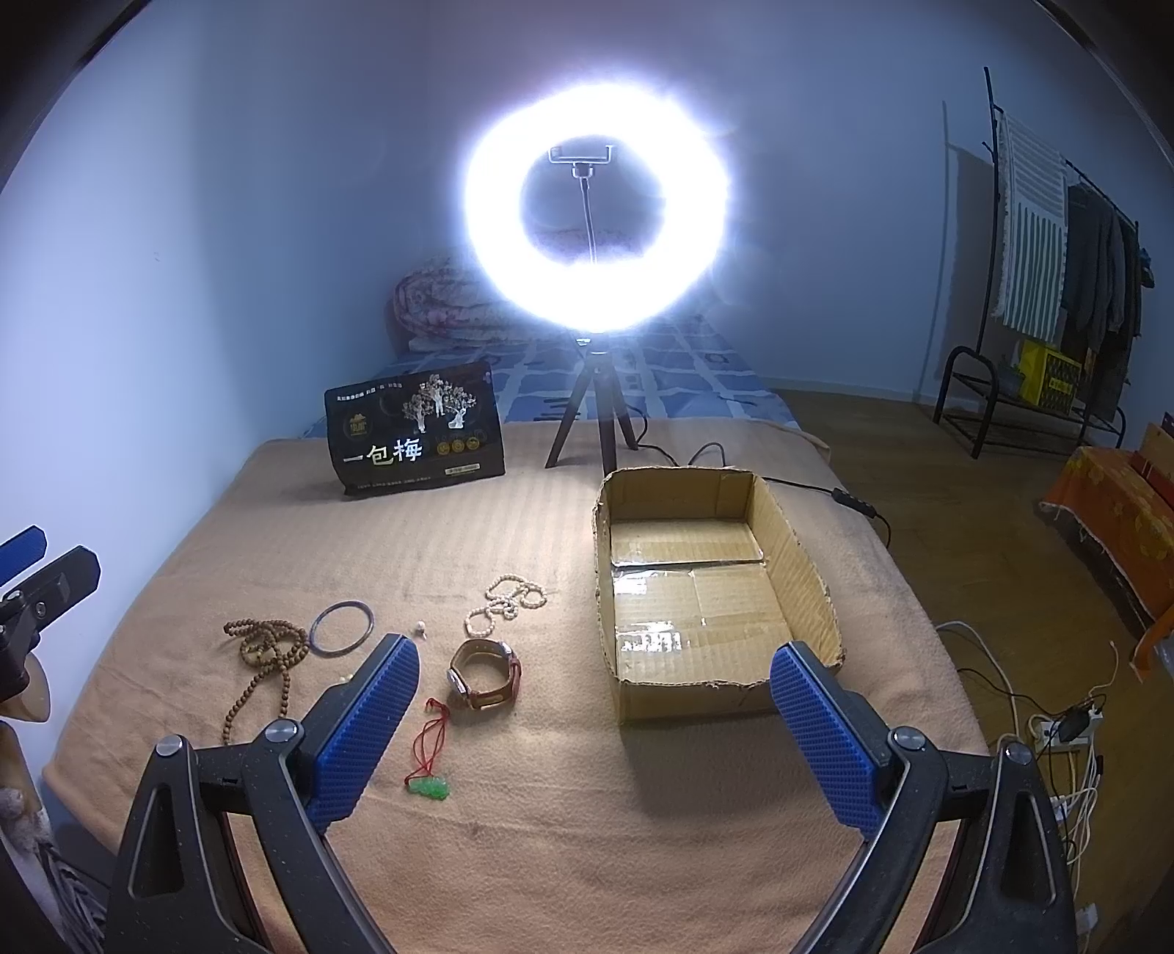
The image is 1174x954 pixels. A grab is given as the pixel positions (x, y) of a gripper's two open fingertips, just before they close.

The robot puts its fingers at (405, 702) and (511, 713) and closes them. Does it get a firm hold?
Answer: No

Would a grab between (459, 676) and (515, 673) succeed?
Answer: No

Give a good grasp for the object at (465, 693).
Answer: [[440, 692], [533, 662]]

